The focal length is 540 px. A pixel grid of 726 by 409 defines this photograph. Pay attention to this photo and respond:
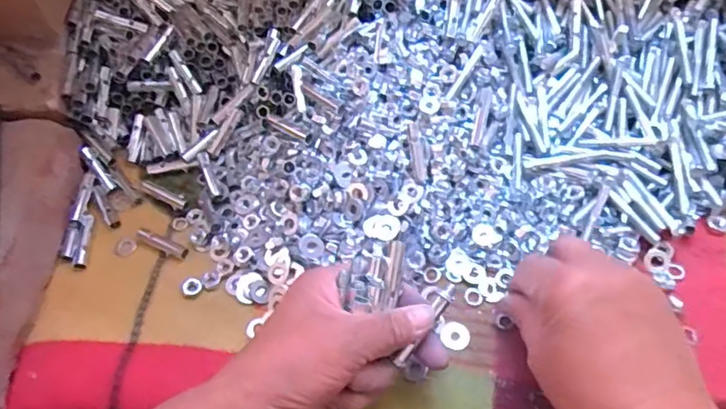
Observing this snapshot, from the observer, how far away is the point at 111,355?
37.0cm

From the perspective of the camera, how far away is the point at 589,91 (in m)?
0.428

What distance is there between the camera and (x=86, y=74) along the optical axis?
469mm

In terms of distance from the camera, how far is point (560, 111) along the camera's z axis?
1.382 feet

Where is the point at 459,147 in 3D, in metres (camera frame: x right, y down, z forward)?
(0.071, -0.042, 0.400)

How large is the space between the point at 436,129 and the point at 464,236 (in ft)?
0.266

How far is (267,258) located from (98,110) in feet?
0.679

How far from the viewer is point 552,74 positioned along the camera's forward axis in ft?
1.434

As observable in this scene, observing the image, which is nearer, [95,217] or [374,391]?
[374,391]

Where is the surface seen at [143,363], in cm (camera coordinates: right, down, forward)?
(-15.0, 10.8, 37.0)

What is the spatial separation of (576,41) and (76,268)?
0.433m

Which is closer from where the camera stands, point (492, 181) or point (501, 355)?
point (501, 355)

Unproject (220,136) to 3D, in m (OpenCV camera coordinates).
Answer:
(-0.121, -0.057, 0.463)

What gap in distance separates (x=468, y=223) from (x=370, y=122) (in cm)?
10.6

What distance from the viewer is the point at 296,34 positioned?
45.7cm

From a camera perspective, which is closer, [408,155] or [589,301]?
[589,301]

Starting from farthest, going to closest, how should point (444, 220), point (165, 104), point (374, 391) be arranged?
point (165, 104), point (444, 220), point (374, 391)

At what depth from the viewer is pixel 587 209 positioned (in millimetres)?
378

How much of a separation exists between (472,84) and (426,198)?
9.8cm

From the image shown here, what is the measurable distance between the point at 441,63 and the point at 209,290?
24.4 centimetres

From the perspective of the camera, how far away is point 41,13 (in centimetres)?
43.7

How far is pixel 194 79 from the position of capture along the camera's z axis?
475 millimetres

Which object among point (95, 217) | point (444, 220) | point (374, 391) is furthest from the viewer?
point (95, 217)
